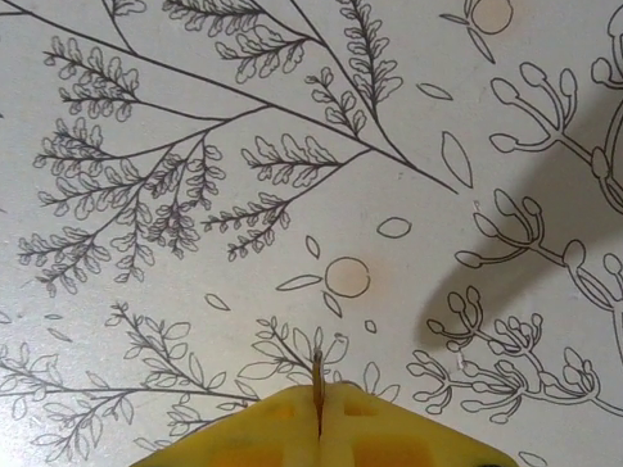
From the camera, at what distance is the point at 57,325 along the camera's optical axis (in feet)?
0.36

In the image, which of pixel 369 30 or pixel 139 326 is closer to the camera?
pixel 369 30

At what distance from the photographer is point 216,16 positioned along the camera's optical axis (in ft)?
0.29

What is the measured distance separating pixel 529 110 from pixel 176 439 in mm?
103

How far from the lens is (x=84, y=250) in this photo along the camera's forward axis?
0.10m

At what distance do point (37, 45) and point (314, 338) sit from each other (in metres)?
0.08

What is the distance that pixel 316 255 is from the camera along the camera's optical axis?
3.96 inches

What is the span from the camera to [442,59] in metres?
0.09

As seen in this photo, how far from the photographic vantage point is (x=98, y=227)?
0.10m

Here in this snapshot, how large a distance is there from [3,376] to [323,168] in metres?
0.09

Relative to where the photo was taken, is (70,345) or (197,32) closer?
(197,32)

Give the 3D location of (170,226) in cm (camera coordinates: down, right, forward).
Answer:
(-0.1, -2.9, 10.1)

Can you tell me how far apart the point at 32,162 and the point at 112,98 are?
0.87 inches

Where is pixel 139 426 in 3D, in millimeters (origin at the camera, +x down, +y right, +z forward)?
(45, -40, 117)

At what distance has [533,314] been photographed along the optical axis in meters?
0.10

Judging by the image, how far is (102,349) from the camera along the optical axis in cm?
11.2
